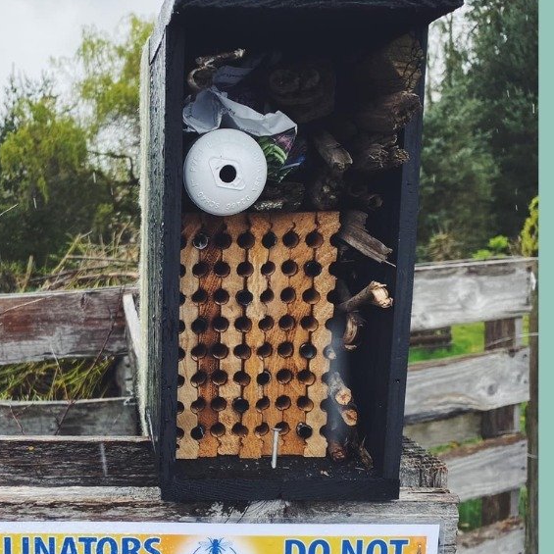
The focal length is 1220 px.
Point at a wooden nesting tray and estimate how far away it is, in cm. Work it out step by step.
Pixel: (255, 334)
Edge pixels: (244, 457), (263, 212)
Size in pixels = sqrt((263 - 244)^2 + (457 - 212)^2) = 246 px
True size: about 14.4 cm
Distance = focal length * true size / size in pixels = 1220 * 14.4 / 246 = 71.4 cm
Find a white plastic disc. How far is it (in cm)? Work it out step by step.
Pixel: (225, 172)
Edge pixels: (207, 212), (243, 132)
Size in pixels = sqrt((243 - 207)^2 + (212 - 132)^2) = 88 px
True size: about 4.8 cm
Distance = focal length * true size / size in pixels = 1220 * 4.8 / 88 = 66.5 cm
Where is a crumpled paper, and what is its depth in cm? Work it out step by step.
Pixel: (232, 116)
Edge pixels: (183, 107), (297, 127)
Size in pixels = sqrt((297 - 183)^2 + (127 - 107)^2) = 116 px
True size: about 6.5 cm
Distance = focal length * true size / size in pixels = 1220 * 6.5 / 116 = 68.4 cm
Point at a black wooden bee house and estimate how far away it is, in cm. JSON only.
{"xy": [280, 229], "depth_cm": 70.3}
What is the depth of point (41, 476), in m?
0.740
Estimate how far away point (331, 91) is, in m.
0.693
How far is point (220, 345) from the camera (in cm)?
71.7
